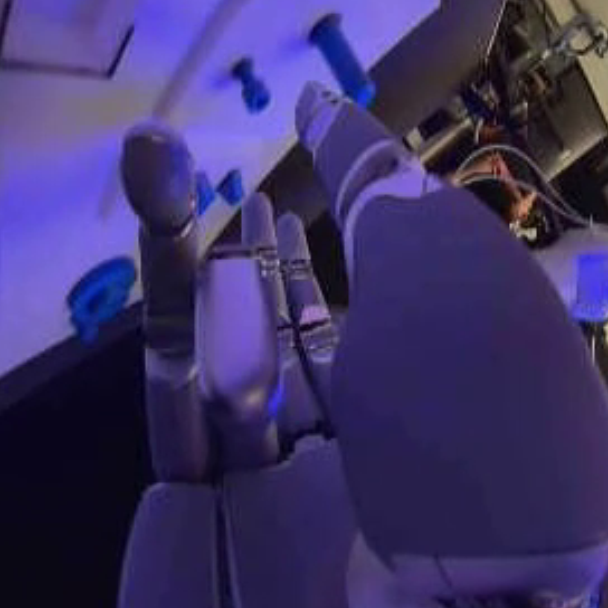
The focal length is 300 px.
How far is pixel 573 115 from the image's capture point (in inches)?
34.40

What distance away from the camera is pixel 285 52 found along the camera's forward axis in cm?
14.2

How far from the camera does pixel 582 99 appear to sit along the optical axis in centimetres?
84.0

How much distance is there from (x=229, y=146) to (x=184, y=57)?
0.087 meters

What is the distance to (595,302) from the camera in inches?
12.08

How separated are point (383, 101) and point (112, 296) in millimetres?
335

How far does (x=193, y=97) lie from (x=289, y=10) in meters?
0.058

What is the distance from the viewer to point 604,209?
5.559 feet

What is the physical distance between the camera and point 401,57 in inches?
9.32

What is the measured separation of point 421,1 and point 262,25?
0.462 ft

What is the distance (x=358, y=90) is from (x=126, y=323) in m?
0.389

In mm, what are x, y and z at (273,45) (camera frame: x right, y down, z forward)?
(-21, -104, 132)

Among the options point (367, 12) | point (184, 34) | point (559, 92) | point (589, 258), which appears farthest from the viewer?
point (559, 92)

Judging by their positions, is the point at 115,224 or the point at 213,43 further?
the point at 115,224

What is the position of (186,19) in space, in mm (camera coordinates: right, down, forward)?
(-51, -85, 93)

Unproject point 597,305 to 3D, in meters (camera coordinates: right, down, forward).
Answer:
(0.431, 0.017, 0.306)

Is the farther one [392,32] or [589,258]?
[589,258]

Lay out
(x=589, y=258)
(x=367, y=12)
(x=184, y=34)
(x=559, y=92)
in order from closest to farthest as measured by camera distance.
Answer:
(x=184, y=34)
(x=367, y=12)
(x=589, y=258)
(x=559, y=92)

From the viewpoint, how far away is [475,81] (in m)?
0.494

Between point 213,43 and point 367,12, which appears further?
point 367,12

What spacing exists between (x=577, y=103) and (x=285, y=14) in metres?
1.576

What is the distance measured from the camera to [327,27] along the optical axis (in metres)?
0.132

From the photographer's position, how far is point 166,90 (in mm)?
119
